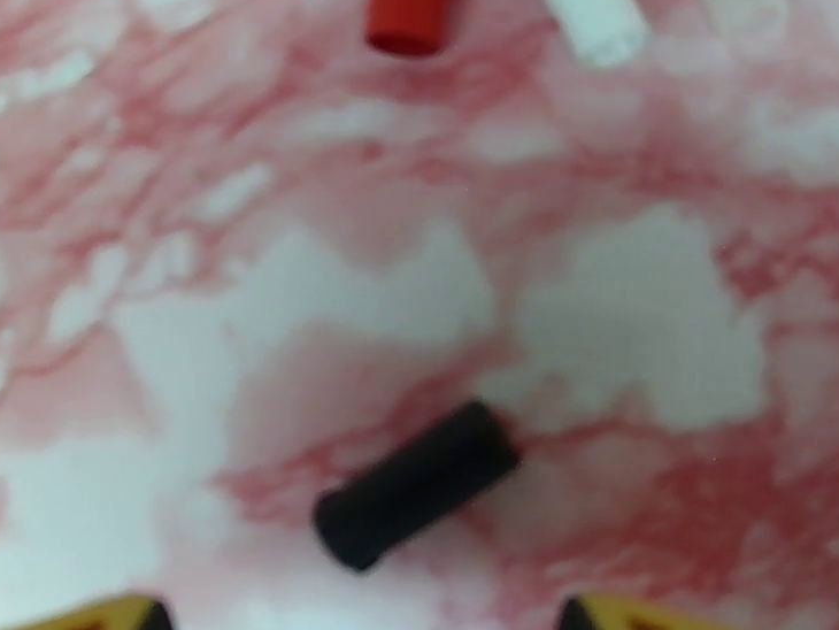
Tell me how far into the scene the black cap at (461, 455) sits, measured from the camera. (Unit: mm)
About 130 mm.
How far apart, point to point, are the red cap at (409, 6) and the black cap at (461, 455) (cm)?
Approximately 8 cm.
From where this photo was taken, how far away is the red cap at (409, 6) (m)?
About 0.14 m from the camera.
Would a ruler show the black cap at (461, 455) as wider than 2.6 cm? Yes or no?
no
